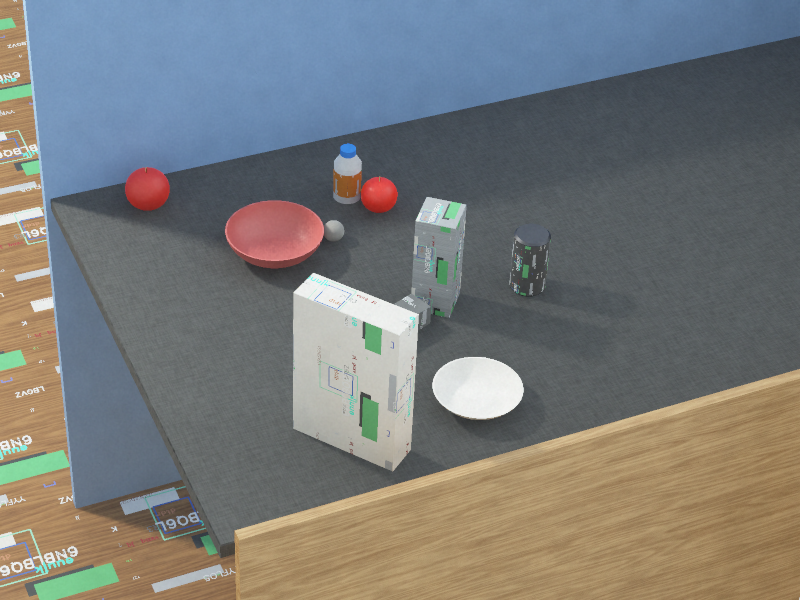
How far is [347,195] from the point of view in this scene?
363.9cm

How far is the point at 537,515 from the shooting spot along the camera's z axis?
9.991ft

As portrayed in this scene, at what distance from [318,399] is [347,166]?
2.148ft

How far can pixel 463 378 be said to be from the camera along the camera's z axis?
327.0 cm

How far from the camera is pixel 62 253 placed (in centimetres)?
372.1

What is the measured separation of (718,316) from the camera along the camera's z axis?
3.437 m

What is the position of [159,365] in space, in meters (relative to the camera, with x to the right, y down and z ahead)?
(-0.413, 0.113, 3.278)

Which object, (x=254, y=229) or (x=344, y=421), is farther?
(x=254, y=229)

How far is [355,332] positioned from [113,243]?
0.750 m

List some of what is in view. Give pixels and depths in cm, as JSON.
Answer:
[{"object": "box", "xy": [353, 370], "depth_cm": 301.3}]

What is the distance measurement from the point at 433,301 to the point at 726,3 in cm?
110.3

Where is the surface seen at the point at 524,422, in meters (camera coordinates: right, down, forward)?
(0.209, 0.206, 3.204)

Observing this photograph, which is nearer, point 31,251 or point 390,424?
point 390,424

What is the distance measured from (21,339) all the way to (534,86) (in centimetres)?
144.6

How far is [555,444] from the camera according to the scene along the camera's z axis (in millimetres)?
2968

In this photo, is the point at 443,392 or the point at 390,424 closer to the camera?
the point at 390,424

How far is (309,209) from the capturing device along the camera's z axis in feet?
11.649

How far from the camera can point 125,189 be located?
11.770 ft
